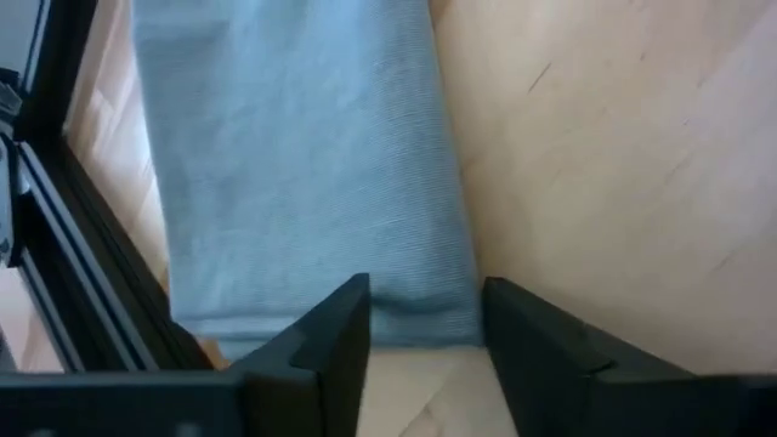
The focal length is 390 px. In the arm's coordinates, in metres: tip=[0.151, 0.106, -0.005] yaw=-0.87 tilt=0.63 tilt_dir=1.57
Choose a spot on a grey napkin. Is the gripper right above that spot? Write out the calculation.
Grey napkin: pixel (304, 158)
Going straight down, the gripper lands at: (428, 290)
Gap right in the picture ≈ -0.043 m
Gap up in the picture ≈ 0.042 m
Picture right, in the arm's axes = (cos(yaw), sin(yaw)) = (cos(-0.87), sin(-0.87)) = (0.645, -0.764)
Picture up, in the arm's axes = (-sin(yaw), cos(yaw)) = (0.764, 0.645)
Move = gap right · picture right + gap up · picture up = -0.043 · (0.645, -0.764) + 0.042 · (0.764, 0.645) = (0.004, 0.060) m
New position = tip + move = (0.151, 0.106) + (0.004, 0.060) = (0.155, 0.166) m
Length of the move = √(0.004² + 0.060²) = 0.060 m
Lined up (within 0.02 m)? 0.060 ≥ 0.02, so no
